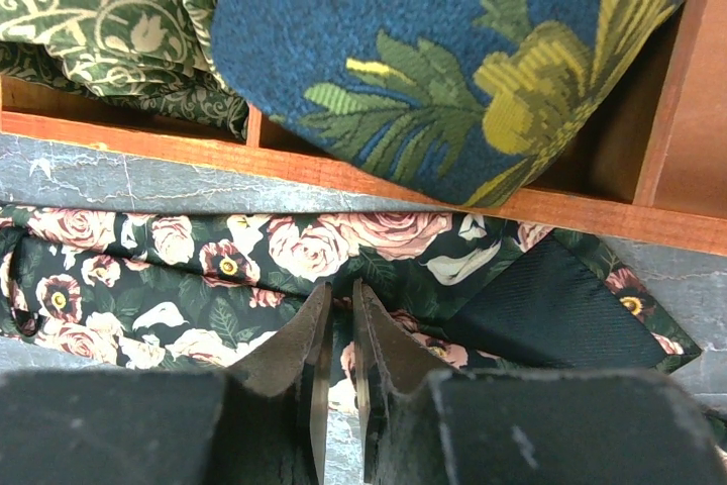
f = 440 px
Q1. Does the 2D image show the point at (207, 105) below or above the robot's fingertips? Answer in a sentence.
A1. In the 2D image, the point at (207, 105) is above the robot's fingertips.

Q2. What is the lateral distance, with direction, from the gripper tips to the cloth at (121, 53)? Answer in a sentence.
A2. In the left-right direction, the cloth at (121, 53) is displaced from the claw by 4.3 cm left.

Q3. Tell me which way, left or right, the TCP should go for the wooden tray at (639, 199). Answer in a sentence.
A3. From the hand's current position, the wooden tray at (639, 199) is to the right.

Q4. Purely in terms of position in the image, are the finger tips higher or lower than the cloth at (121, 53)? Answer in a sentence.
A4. In the image, the finger tips appear lower than the cloth at (121, 53).

